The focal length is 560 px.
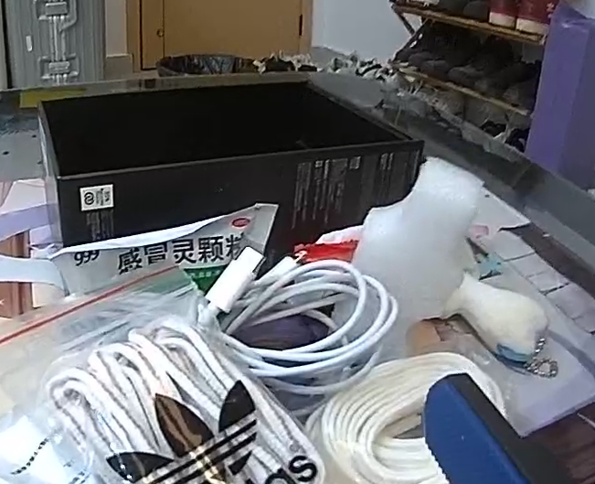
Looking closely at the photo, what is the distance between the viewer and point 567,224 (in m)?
0.390

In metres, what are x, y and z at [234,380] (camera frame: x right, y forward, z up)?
(-0.017, 0.159, -0.040)

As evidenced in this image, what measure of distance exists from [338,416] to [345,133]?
186 millimetres

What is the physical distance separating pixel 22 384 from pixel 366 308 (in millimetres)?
112

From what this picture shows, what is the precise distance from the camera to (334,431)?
0.594 feet

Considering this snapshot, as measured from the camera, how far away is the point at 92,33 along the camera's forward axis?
5.726 ft

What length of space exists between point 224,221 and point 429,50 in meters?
1.866

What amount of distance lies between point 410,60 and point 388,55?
0.494 metres

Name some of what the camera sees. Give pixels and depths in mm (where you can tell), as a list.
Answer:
- black box (221, 165): 225 mm
- medicine packet (157, 256): 196 mm
- plush toy (496, 316): 246 mm
- white cable (305, 321)
- white rope coil (377, 430)

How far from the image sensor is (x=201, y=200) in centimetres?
22.8

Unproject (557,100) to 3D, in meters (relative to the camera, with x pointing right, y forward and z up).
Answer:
(0.718, 1.376, 0.365)

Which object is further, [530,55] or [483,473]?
[530,55]

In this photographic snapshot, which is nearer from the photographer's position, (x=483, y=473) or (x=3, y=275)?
(x=483, y=473)

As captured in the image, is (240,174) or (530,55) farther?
(530,55)

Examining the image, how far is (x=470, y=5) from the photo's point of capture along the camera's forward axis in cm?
159.3

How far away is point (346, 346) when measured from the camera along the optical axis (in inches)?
7.05

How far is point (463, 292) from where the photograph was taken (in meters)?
0.261

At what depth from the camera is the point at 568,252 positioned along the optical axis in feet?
1.141
